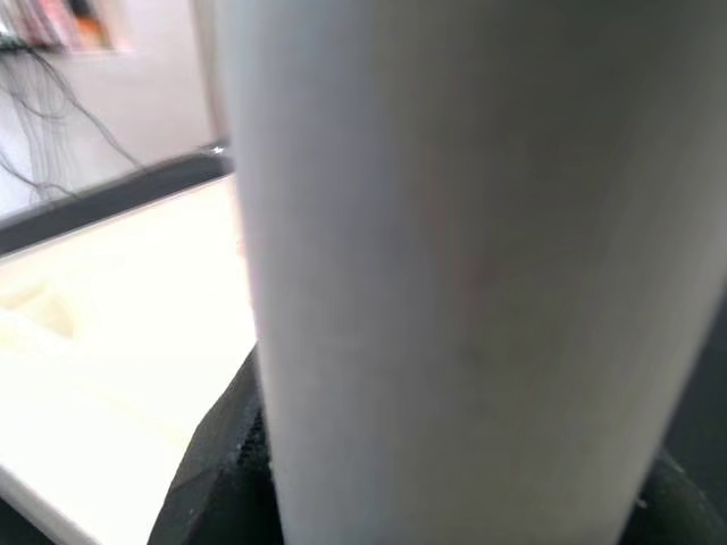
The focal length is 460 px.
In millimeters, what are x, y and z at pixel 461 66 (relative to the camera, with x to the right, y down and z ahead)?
(8, -18, 40)

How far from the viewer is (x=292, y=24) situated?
0.043m

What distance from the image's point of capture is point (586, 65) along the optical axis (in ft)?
0.131

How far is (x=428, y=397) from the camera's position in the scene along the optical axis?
0.054 metres

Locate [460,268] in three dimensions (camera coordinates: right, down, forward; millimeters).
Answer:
(10, 0, 47)

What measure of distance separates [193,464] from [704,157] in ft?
0.229

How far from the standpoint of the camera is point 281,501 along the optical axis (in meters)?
0.065

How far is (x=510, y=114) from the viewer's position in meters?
0.041

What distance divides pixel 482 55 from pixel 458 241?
0.017 m

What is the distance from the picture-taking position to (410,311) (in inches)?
1.98

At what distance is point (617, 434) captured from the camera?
0.060m

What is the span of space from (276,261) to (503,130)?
0.030m

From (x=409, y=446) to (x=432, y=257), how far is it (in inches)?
1.03

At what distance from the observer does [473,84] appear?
40mm

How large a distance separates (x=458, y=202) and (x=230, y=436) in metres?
0.045

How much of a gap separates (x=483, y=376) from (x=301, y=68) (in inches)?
1.50

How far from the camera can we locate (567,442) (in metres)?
0.058

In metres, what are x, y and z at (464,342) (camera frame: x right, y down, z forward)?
(0.011, 0.008, 0.051)
